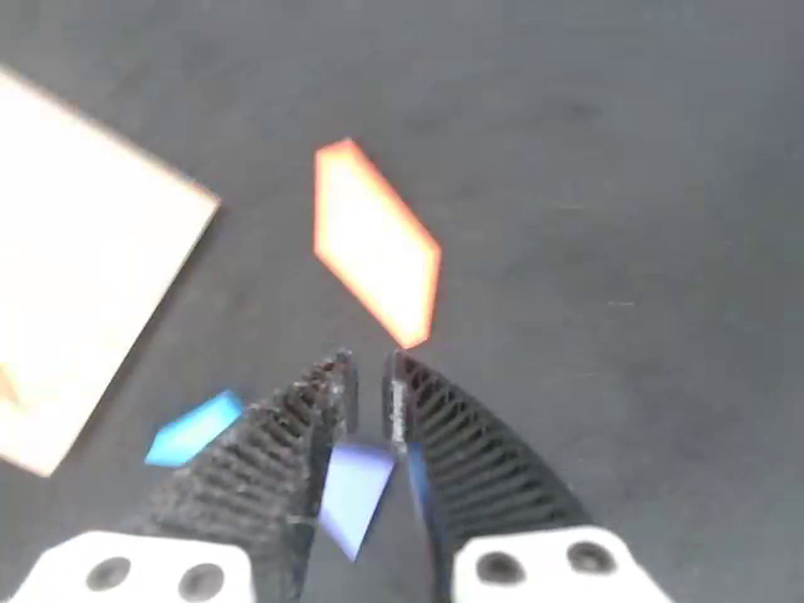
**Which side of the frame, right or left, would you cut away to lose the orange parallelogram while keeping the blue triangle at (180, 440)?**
right

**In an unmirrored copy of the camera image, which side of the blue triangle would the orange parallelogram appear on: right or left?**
right

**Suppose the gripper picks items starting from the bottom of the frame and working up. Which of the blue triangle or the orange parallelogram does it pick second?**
the orange parallelogram

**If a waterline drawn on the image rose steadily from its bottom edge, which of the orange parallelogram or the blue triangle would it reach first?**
the blue triangle

